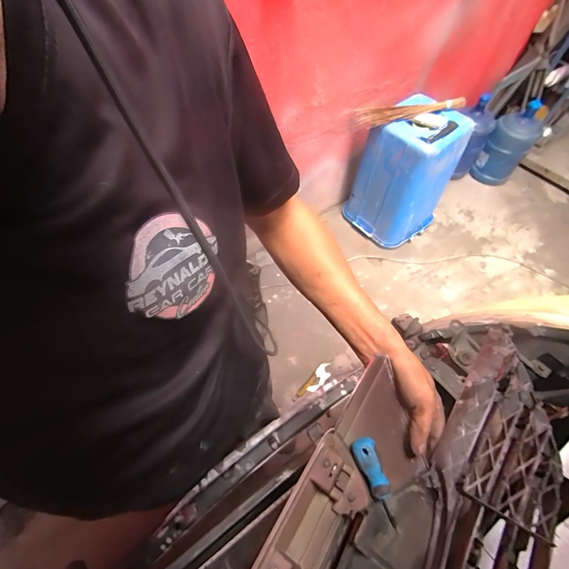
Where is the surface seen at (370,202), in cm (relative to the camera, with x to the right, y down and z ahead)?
(46.0, -43.9, 155.7)

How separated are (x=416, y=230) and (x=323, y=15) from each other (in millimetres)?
1100

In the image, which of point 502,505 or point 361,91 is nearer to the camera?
point 502,505

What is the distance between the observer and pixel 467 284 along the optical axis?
158.1cm

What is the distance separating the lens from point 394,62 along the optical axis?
4.227ft

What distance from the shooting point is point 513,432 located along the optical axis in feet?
1.075

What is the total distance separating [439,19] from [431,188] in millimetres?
712

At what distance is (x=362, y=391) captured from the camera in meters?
0.369

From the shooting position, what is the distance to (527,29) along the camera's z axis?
1.608 meters

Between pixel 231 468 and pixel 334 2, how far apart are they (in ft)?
4.544

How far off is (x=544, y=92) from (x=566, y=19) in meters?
0.342

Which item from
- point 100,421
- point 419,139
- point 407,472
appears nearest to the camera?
point 100,421

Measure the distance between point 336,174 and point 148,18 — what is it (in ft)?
5.299

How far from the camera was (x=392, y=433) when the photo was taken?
364mm

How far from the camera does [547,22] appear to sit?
168.6cm

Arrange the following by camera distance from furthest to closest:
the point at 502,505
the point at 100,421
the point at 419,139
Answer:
the point at 419,139 > the point at 502,505 > the point at 100,421

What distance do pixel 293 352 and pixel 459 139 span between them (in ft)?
3.969

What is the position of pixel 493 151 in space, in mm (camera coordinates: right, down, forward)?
(1240, -788, 1725)

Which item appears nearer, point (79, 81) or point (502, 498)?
point (79, 81)

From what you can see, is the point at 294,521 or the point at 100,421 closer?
the point at 100,421

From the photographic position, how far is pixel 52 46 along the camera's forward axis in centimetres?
13.1

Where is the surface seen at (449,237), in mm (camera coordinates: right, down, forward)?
(1000, -286, 1763)

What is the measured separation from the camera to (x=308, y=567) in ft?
1.018
